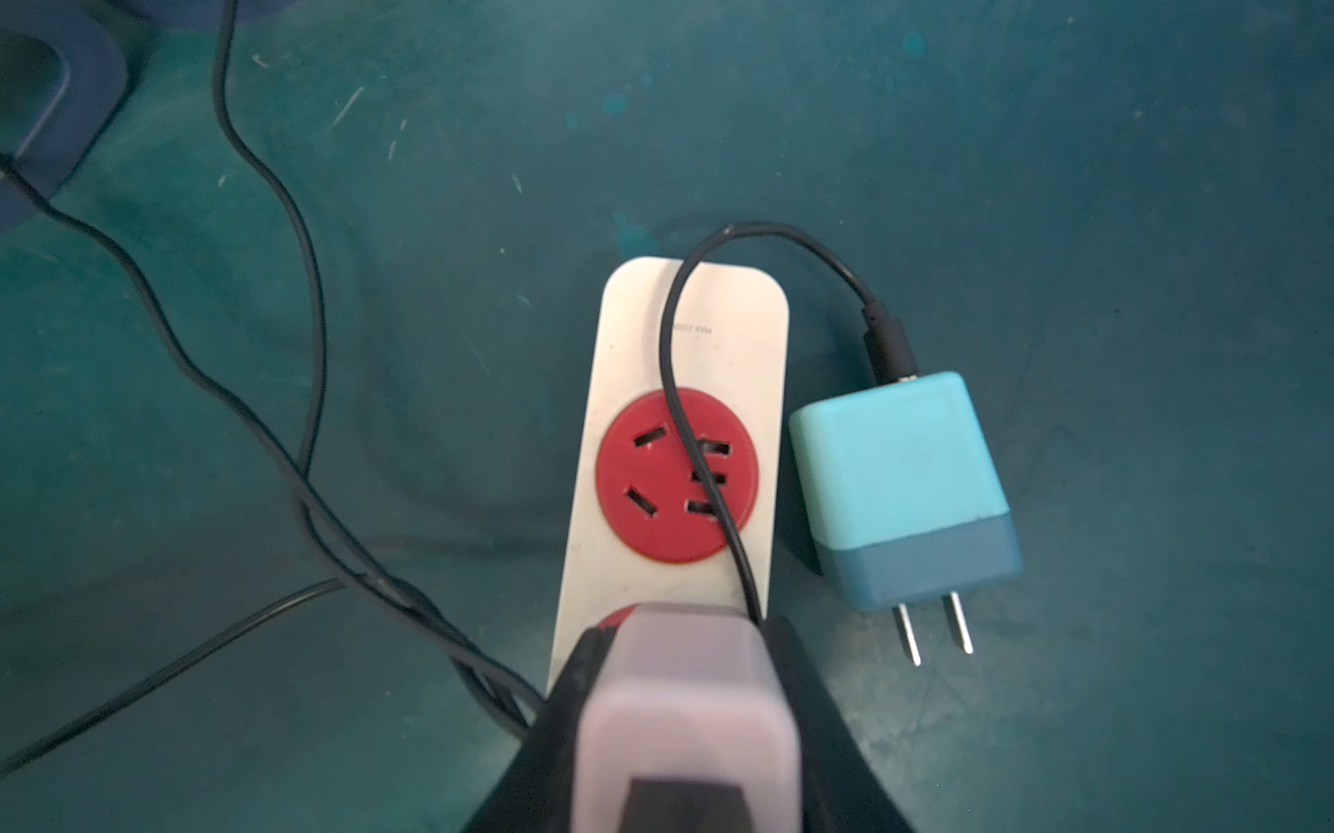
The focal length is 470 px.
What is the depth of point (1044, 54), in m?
0.150
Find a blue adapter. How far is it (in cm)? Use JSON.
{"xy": [902, 490], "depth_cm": 10.8}
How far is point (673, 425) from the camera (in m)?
0.111
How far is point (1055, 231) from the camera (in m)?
0.142
